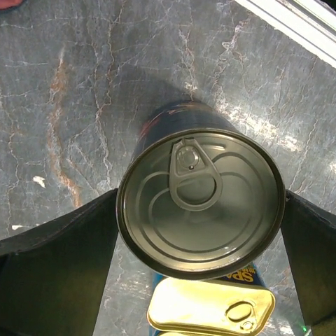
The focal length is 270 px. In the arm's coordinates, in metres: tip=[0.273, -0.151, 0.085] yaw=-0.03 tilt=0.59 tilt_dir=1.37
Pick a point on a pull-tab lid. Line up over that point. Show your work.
Pull-tab lid: at (201, 203)
Where the gripper would land: (199, 199)
Error right in the picture ~ -0.002 m
Error up in the picture ~ 0.011 m
Picture right, in the arm's axes = (cos(yaw), sin(yaw)) = (cos(-0.03), sin(-0.03)) = (1.000, -0.030)
Picture up, in the arm's axes = (-sin(yaw), cos(yaw)) = (0.030, 1.000)
Move = error right * picture right + error up * picture up = -0.002 * (1.000, -0.030) + 0.011 * (0.030, 1.000) = (-0.002, 0.011) m
Goal = tip + move = (0.273, -0.151) + (-0.002, 0.011) = (0.271, -0.140) m
Length of the move = sqrt((-0.002)**2 + 0.011**2) = 0.011 m
Lined up before the move (within 0.02 m)? 0.011 < 0.02, so yes
